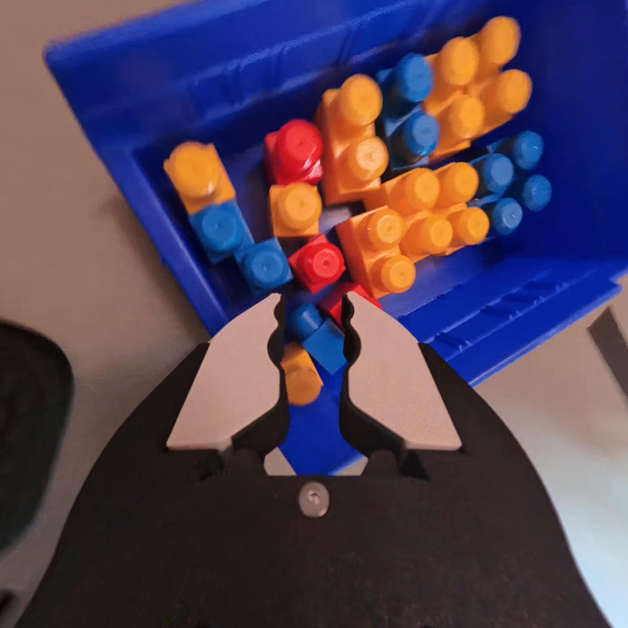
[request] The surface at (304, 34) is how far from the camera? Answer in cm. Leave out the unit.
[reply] 12.6
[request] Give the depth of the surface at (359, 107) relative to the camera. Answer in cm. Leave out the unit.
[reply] 15.6
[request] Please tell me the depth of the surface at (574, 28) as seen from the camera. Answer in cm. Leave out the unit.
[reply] 16.2
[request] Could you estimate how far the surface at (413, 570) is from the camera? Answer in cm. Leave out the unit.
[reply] 4.1
